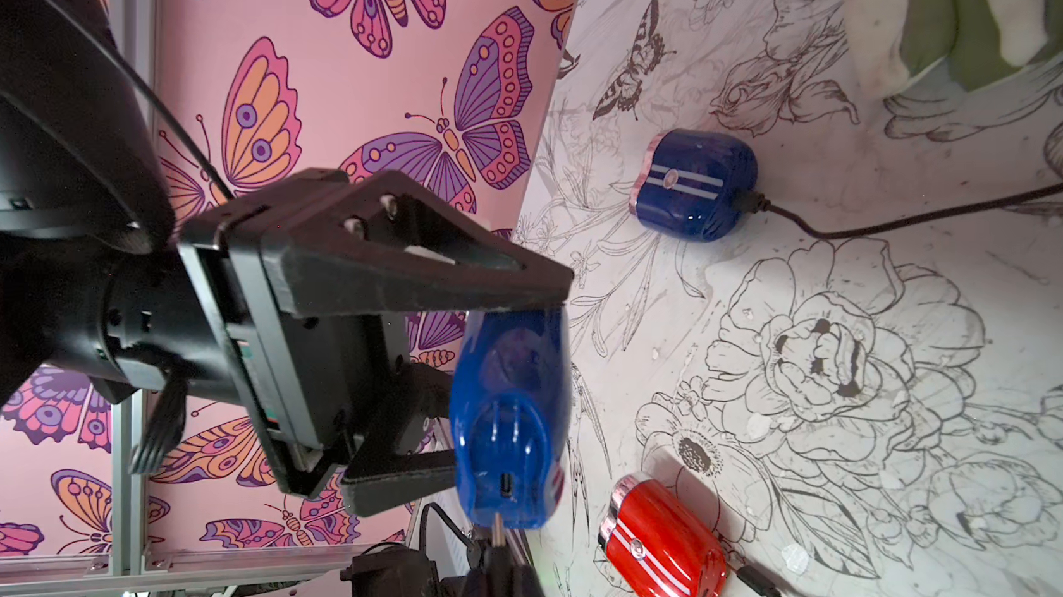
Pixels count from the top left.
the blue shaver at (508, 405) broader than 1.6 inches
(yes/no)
No.
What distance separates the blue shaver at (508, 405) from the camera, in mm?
102 millimeters.
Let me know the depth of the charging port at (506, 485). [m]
0.107 meters.
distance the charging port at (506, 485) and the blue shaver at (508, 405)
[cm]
2.0 centimeters.
